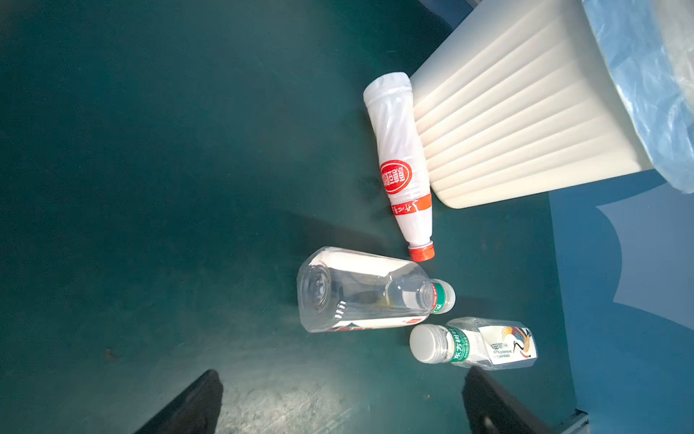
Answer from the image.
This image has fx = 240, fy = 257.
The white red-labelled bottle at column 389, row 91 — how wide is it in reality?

5.3 cm

